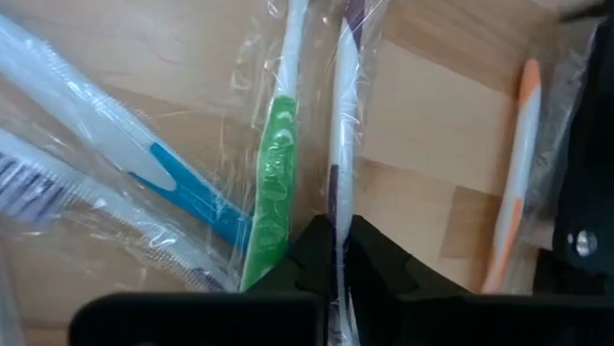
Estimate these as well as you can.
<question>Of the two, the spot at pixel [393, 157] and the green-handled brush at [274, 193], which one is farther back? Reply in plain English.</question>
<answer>The spot at pixel [393, 157] sits farther back.</answer>
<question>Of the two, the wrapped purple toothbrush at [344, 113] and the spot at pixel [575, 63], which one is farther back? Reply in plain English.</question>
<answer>The spot at pixel [575, 63] sits farther back.</answer>
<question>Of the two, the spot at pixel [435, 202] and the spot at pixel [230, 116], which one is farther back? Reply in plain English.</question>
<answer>The spot at pixel [435, 202] sits farther back.</answer>
